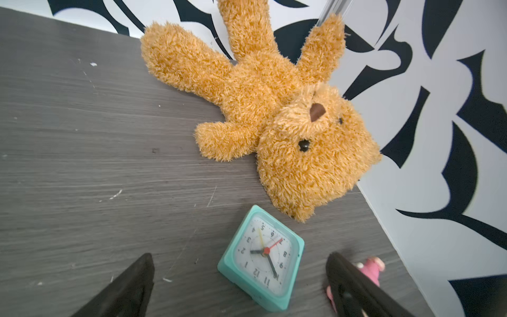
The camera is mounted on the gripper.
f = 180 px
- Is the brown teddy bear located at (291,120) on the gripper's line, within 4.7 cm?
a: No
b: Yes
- a
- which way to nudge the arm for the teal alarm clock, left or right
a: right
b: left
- a
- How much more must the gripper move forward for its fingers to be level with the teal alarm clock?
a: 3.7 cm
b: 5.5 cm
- a
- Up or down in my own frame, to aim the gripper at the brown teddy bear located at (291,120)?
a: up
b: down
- a
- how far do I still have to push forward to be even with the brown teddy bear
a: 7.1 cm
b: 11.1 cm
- b
